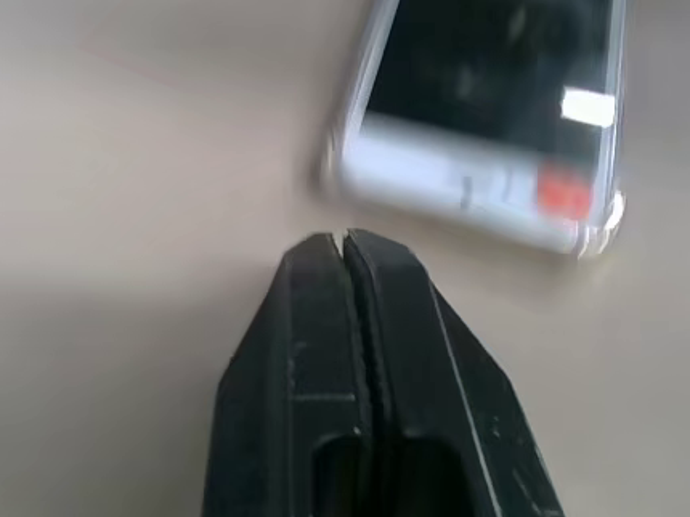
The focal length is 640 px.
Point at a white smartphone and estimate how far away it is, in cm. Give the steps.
Pixel: (482, 111)
Opposite edges: (376, 7), (621, 73)
Apparent span = sqrt((621 - 376)**2 + (73 - 7)**2) = 254 px
Physical span ~ 6.0 cm
Depth = focal length * physical span / apparent span = 640 * 6.0 / 254 = 15.1 cm
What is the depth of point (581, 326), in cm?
12.0
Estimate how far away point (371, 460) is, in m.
0.061
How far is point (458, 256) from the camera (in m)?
0.129
